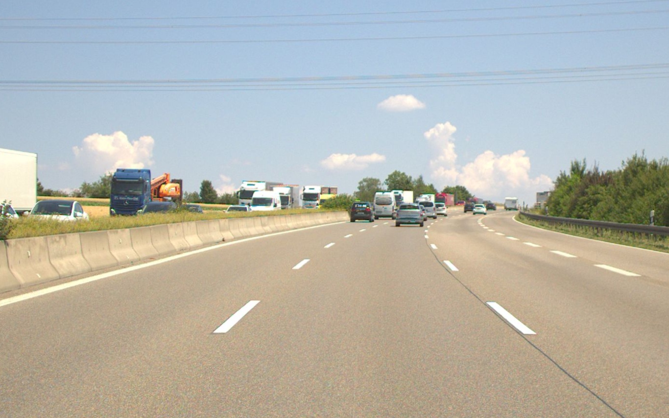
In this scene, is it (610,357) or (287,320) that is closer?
(610,357)

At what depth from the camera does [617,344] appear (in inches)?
735

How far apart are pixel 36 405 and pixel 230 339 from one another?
623 cm

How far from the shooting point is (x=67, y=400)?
13.0 meters

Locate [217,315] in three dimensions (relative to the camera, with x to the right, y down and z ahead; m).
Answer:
(-1.57, 1.42, 22.55)

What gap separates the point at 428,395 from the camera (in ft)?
44.5

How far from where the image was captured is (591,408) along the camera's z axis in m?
12.8

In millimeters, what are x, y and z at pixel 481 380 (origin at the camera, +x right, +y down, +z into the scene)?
(1294, 1498, 14765)

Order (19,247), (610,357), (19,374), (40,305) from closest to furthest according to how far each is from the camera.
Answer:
(19,374) → (610,357) → (40,305) → (19,247)

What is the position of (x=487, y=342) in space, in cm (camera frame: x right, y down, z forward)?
(172, 150, 1892)

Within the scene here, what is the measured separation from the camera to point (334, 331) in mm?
19981

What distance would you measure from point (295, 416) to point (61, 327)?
27.3 ft

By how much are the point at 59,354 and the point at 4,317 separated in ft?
16.6

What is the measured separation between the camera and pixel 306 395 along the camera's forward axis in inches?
528

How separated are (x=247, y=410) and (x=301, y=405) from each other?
57 cm

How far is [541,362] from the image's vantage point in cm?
1640

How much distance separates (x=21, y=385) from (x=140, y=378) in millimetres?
1101

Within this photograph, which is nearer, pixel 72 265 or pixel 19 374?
pixel 19 374

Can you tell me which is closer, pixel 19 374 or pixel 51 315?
pixel 19 374

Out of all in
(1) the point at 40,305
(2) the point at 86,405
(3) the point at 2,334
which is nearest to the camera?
(2) the point at 86,405

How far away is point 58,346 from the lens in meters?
17.8

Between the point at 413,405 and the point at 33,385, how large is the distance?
3313 millimetres

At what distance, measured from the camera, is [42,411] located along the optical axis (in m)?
12.2
